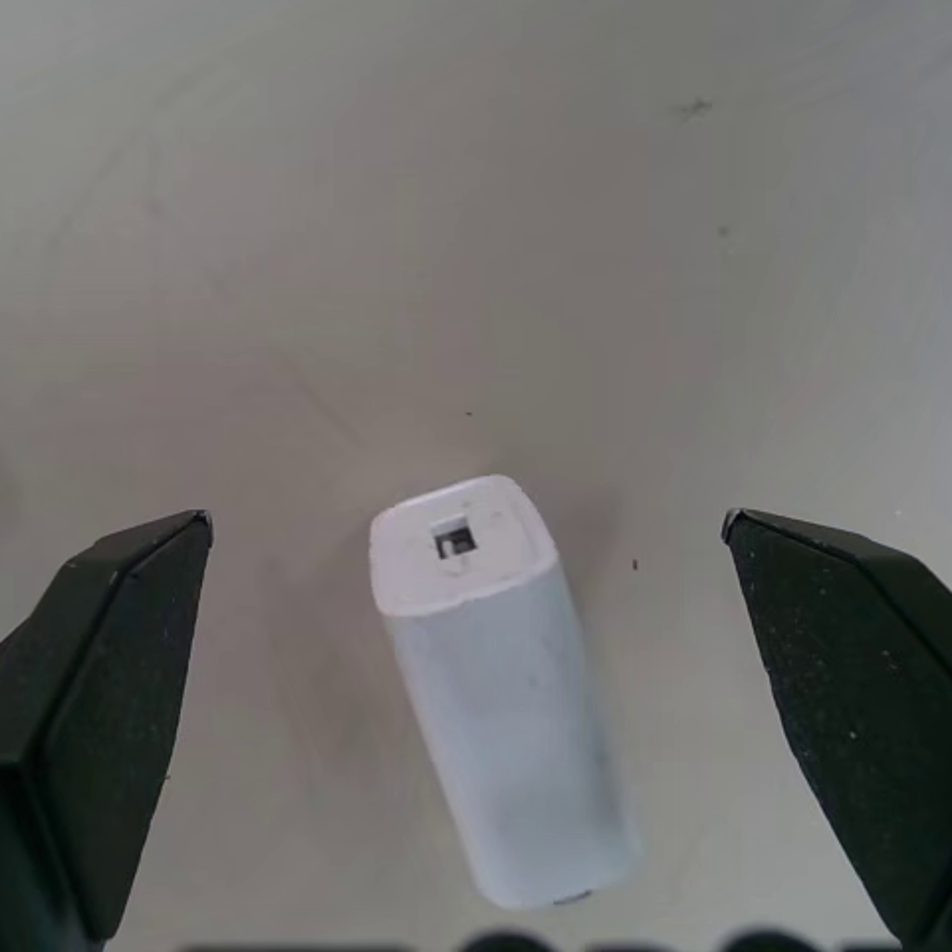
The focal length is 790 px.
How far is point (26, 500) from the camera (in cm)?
12.5
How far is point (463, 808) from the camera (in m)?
0.102
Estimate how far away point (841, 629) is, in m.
0.078
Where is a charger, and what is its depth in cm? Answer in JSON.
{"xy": [496, 687], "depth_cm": 9.6}
